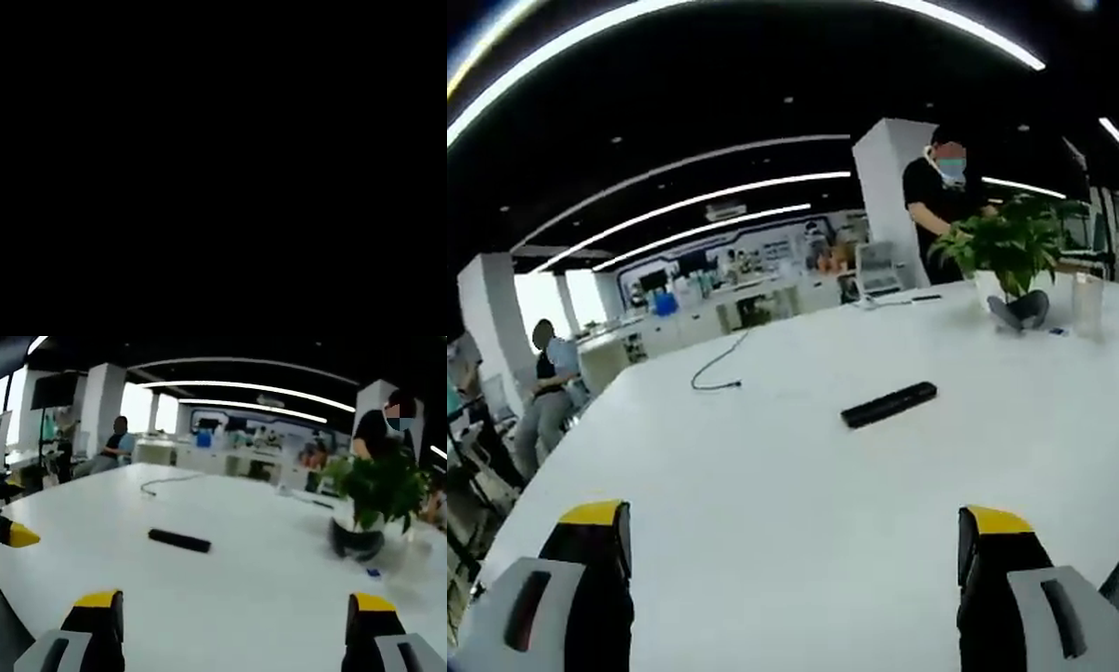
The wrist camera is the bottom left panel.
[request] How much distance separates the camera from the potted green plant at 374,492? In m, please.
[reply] About 0.403 meters.
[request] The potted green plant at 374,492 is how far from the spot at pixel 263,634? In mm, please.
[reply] About 434 millimeters.
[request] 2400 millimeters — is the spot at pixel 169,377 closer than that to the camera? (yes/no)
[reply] No.
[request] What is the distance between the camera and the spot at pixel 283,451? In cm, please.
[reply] About 319.7 centimeters.
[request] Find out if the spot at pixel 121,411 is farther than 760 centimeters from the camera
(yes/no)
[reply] No.
